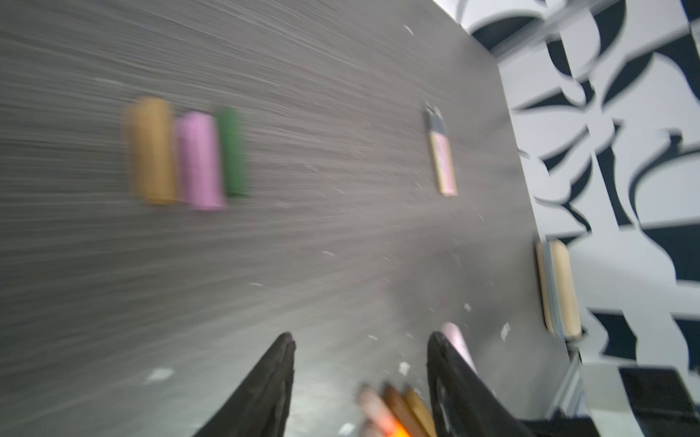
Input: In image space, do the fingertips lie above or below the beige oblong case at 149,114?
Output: below
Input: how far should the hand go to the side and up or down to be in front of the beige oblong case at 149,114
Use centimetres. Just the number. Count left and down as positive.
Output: [11.9, -7.0]
